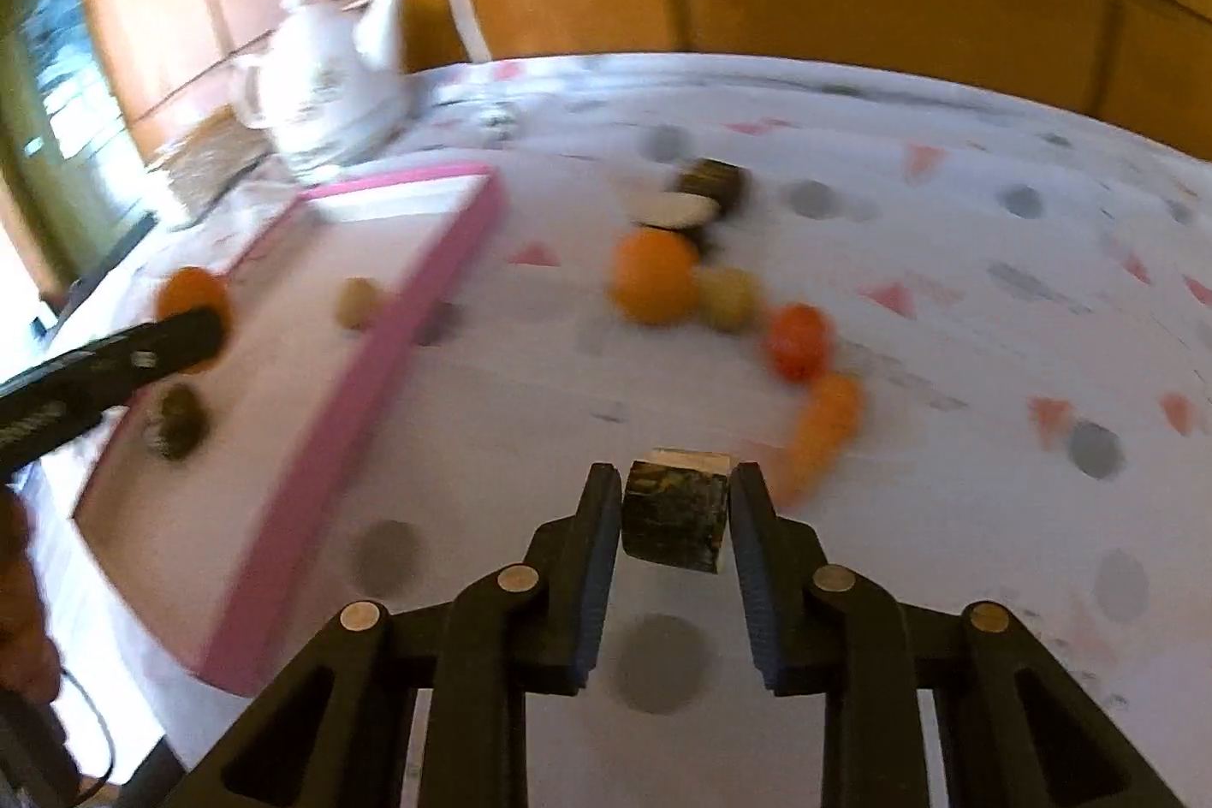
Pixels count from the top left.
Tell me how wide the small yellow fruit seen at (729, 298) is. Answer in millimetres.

Looks like 24 mm.

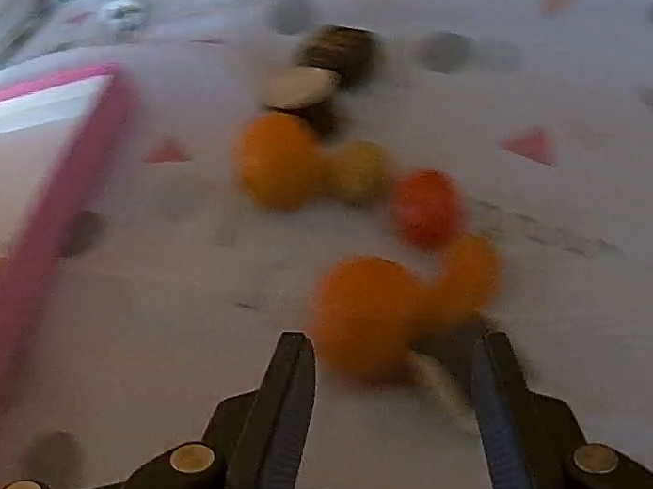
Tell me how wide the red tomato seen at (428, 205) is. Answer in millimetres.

Looks like 26 mm.

